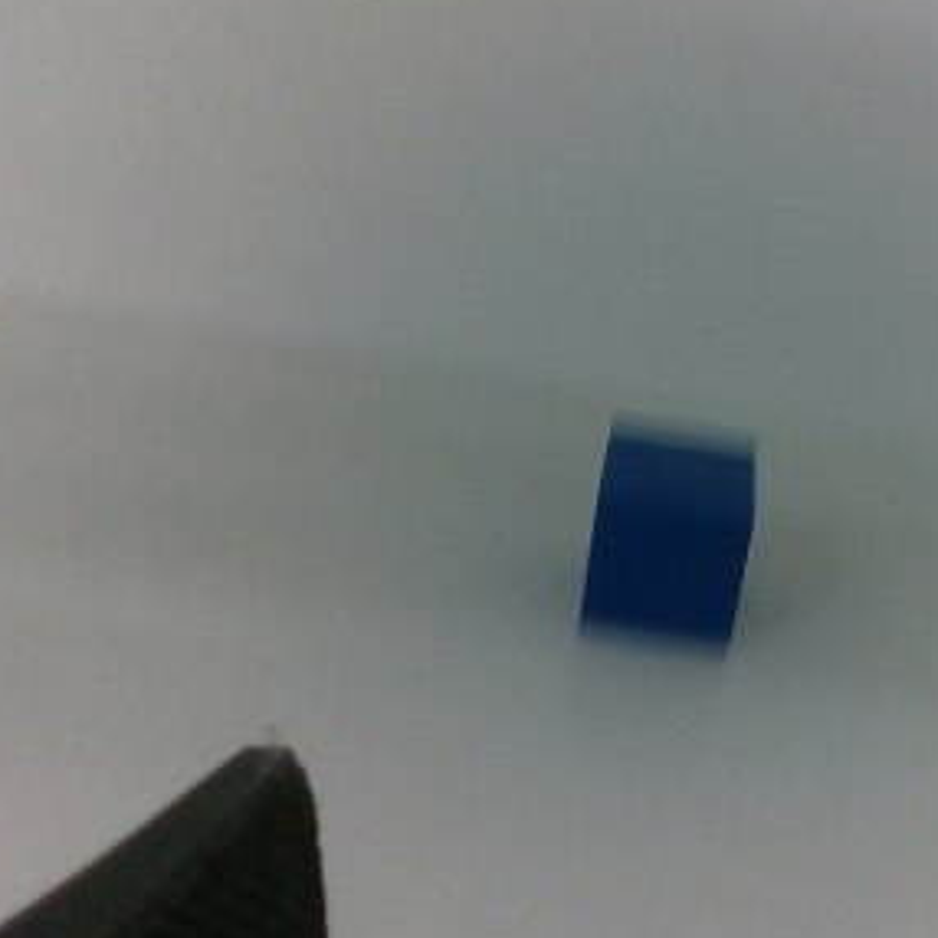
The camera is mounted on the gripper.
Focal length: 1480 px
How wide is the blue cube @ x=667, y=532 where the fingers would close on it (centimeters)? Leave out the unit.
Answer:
5.0
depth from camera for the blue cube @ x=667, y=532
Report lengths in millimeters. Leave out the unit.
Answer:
470
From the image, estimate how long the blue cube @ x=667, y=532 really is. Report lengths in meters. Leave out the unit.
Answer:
0.071
